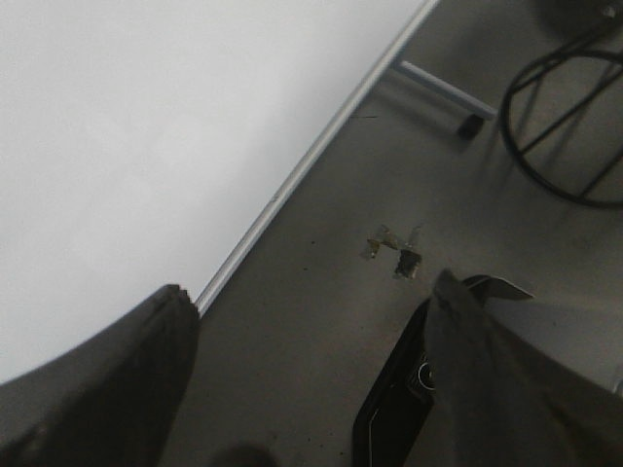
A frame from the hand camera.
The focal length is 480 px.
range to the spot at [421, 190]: 118.2 cm
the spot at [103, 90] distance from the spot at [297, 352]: 82.9 cm
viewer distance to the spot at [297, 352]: 105.3 cm
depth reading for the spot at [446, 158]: 121.0 cm
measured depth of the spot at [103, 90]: 33.3 cm
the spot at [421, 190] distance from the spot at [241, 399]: 63.9 cm
